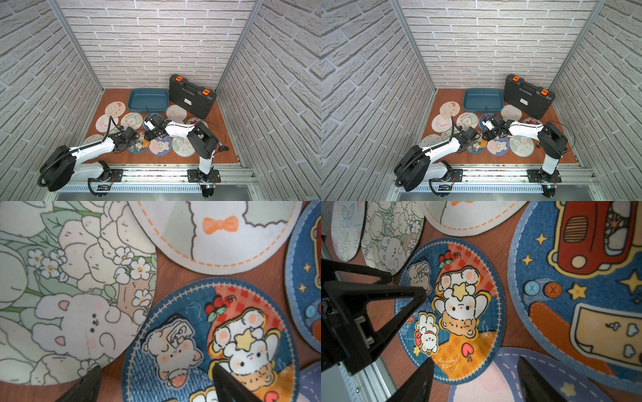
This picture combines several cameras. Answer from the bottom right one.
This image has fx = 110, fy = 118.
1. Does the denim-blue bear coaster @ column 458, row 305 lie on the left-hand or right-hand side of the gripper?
Left
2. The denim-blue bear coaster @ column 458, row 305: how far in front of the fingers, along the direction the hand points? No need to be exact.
6 centimeters
